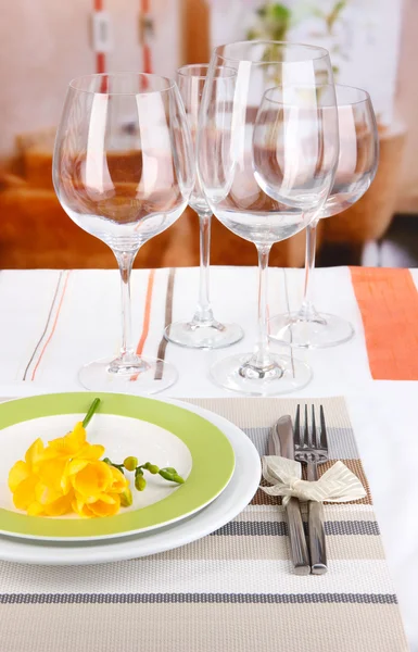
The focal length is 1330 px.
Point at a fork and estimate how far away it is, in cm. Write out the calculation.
Pixel: (314, 458)
Edges: (305, 405), (318, 573)
Apparent size = √((318 - 305)² + (573 - 405)²) = 169 px
Actual size ≈ 10.6 cm
Distance from the camera = focal length · actual size / apparent size = 1330 · 10.6 / 169 = 83.4 cm
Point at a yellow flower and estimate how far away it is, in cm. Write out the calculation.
Pixel: (66, 478)
Edges: (9, 475), (127, 483)
Apparent size = √((127 - 9)² + (483 - 475)²) = 118 px
Actual size ≈ 6.7 cm
Distance from the camera = focal length · actual size / apparent size = 1330 · 6.7 / 118 = 75.5 cm
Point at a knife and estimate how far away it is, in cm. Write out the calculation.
Pixel: (293, 505)
Edges: (279, 418), (303, 574)
Apparent size = √((303 - 279)² + (574 - 418)²) = 158 px
Actual size ≈ 9.1 cm
Distance from the camera = focal length · actual size / apparent size = 1330 · 9.1 / 158 = 76.6 cm
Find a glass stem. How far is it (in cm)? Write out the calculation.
Pixel: (263, 328)
Edges: (261, 368), (265, 245)
Apparent size = √((265 - 261)² + (368 - 245)²) = 123 px
Actual size ≈ 9.6 cm
Distance from the camera = focal length · actual size / apparent size = 1330 · 9.6 / 123 = 103.8 cm
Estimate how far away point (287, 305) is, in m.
1.217
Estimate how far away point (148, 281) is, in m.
1.270
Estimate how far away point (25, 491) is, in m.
0.756
